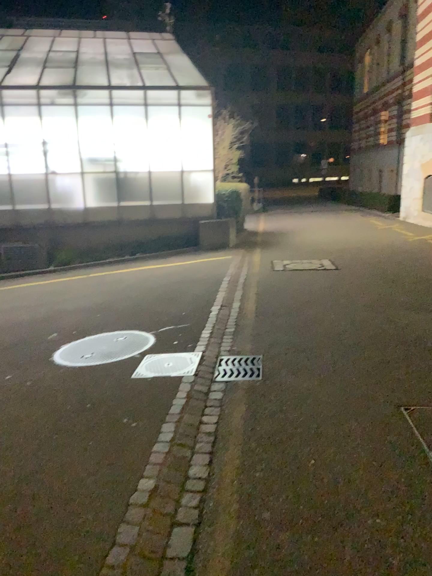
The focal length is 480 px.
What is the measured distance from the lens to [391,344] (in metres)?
4.34

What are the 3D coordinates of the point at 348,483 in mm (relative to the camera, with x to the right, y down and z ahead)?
(665, 1005, 2387)

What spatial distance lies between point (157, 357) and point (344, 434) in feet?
6.25

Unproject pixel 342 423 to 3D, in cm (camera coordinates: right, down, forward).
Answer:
(79, 88, 297)

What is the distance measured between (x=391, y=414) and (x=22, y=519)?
7.18 ft

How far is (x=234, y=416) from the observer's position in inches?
124

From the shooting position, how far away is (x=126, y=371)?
398 cm

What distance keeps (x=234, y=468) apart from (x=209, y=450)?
241 mm

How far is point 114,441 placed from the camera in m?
2.85

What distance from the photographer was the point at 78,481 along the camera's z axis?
247cm

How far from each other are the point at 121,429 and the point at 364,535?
154 centimetres

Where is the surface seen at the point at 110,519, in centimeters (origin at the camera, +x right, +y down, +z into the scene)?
(-47, 108, 217)

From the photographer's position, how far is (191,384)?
3.64 m

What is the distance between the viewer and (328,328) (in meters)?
4.80

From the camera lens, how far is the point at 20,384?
12.8 ft

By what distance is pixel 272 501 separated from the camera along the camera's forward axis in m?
2.28

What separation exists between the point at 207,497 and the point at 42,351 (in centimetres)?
294
